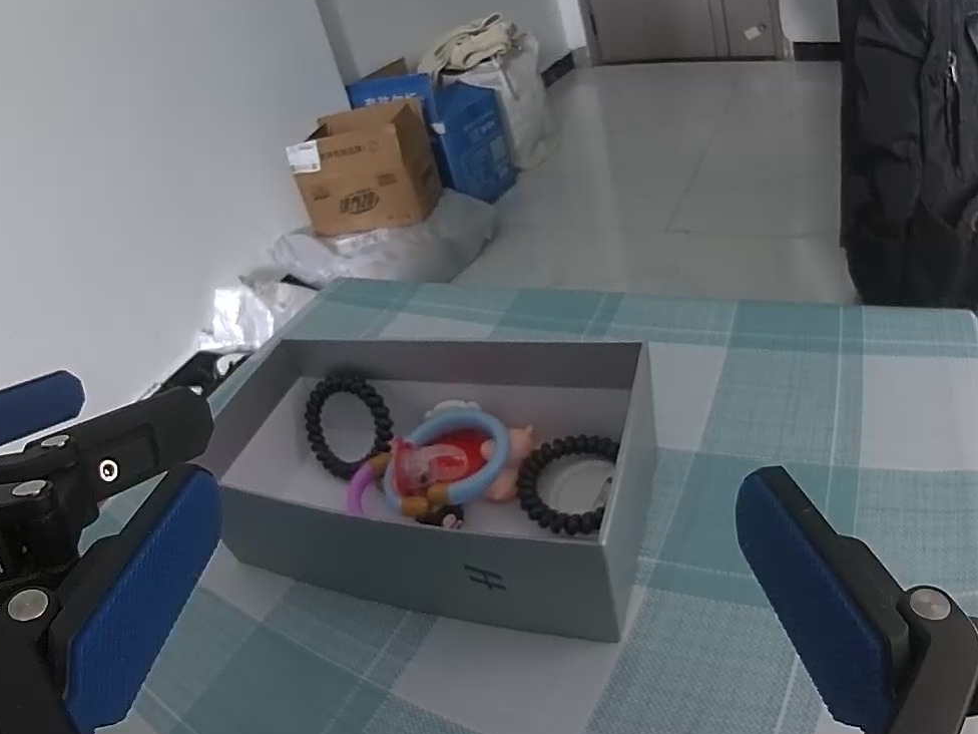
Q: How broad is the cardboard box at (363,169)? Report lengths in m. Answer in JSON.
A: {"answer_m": 0.289}
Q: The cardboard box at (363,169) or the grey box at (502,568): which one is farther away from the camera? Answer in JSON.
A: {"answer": "cardboard box"}
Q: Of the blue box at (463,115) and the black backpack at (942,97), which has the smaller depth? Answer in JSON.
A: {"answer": "black backpack"}
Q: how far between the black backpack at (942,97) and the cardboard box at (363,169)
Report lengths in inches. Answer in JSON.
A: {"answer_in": 41.0}
